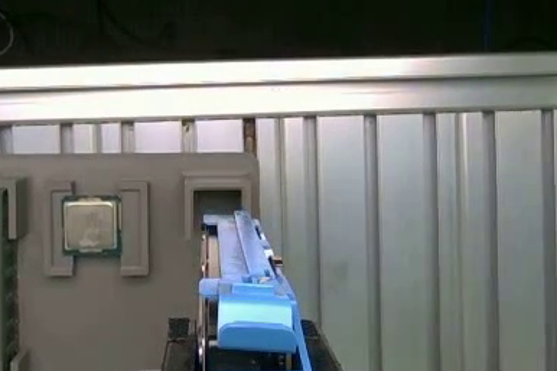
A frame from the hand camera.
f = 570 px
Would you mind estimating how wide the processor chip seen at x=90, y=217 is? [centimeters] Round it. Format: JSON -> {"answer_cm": 3}
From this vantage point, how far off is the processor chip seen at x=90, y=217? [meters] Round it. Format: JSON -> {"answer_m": 0.35}
